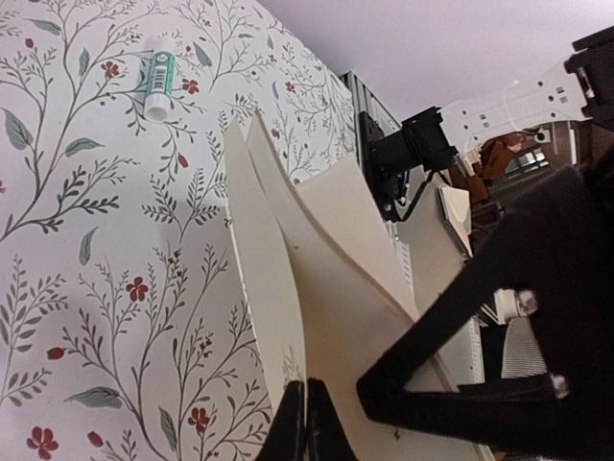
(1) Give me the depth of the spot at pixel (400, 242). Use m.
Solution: 0.478 metres
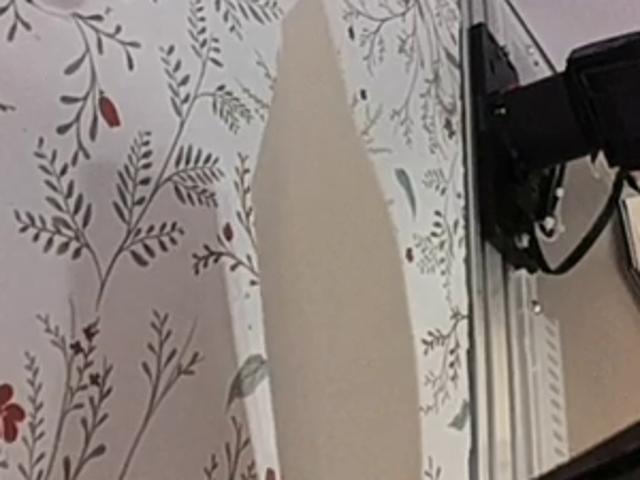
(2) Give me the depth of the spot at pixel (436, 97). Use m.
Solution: 0.447 metres
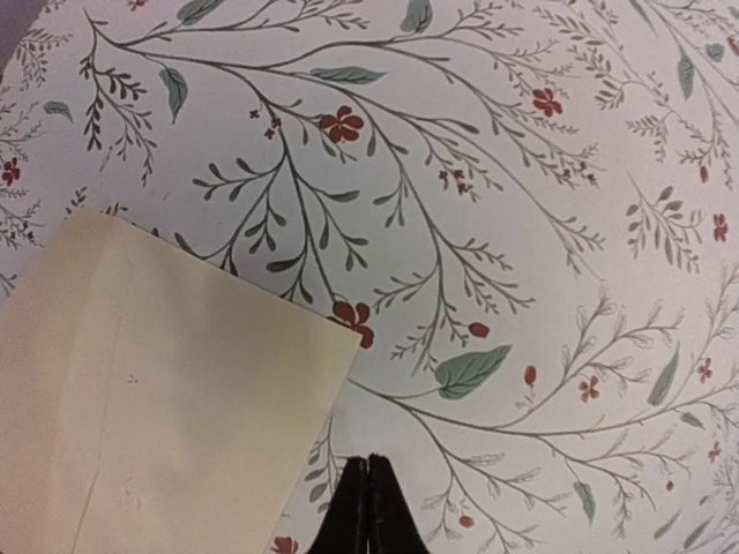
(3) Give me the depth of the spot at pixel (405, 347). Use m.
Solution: 0.145 metres
